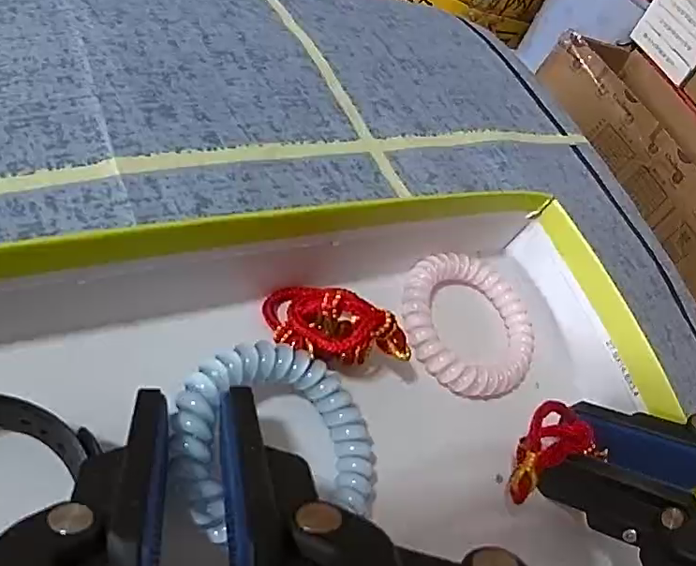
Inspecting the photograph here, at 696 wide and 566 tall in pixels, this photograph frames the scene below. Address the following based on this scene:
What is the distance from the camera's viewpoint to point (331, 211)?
147 millimetres

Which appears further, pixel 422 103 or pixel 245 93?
pixel 422 103

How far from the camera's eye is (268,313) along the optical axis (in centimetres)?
15.4

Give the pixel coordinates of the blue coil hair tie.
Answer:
[274,429]

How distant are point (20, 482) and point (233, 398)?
0.050 m

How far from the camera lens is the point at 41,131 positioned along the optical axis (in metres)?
0.157

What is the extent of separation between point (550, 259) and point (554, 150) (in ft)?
0.379

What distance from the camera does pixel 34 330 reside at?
118 mm

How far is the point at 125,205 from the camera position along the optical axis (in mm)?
157

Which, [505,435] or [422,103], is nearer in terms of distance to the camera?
[505,435]

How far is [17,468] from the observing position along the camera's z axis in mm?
104

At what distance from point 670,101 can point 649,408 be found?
2.438 ft

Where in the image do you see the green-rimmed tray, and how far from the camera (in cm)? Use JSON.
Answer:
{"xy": [106, 251], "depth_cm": 11.5}

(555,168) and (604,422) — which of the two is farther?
(555,168)

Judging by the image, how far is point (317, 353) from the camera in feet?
0.492

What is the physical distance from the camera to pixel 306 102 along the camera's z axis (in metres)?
0.223

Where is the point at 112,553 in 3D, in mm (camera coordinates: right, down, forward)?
(-31, 40, 71)

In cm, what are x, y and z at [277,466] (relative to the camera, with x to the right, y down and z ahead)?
(-1.1, 3.2, 9.6)

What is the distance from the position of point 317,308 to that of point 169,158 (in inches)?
2.79
